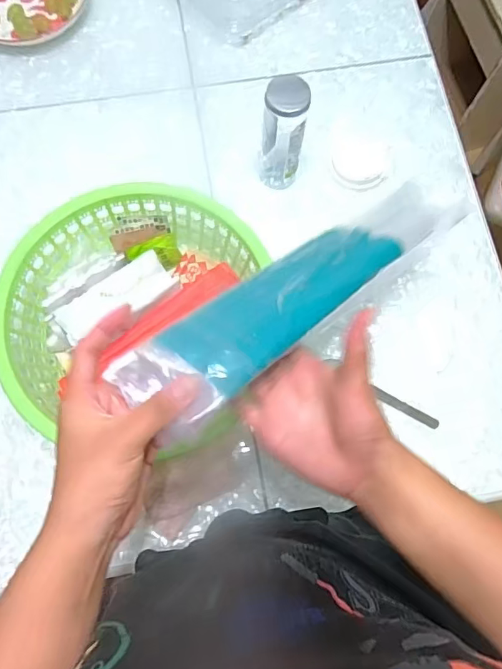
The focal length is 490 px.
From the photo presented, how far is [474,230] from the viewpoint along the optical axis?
706 mm

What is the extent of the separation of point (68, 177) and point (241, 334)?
1.648 feet

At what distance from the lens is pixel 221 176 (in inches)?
28.48

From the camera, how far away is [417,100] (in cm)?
76.0

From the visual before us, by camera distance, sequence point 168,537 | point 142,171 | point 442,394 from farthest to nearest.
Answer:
point 142,171 → point 442,394 → point 168,537

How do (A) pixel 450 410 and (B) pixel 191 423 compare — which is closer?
(B) pixel 191 423

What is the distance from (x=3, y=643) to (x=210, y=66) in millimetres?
765

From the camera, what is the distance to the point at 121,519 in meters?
0.324

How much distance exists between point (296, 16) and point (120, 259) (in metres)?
0.508

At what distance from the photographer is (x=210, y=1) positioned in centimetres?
78.5

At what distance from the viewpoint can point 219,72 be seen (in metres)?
0.762

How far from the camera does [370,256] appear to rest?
424mm

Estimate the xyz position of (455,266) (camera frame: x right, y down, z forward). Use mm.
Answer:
(289, -96, 697)

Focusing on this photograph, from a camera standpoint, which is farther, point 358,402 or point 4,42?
point 4,42

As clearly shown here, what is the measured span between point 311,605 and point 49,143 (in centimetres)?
70.7

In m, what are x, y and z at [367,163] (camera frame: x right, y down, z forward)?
(0.172, -0.253, 0.729)

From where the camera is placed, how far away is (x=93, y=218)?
61.6 centimetres

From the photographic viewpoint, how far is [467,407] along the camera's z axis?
25.85 inches

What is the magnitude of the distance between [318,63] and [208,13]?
19.3 cm

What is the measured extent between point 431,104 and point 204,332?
2.020ft

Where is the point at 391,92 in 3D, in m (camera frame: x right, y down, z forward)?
(0.218, -0.375, 0.764)

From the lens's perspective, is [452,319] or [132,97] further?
[132,97]

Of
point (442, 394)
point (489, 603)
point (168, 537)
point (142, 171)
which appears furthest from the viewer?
point (142, 171)
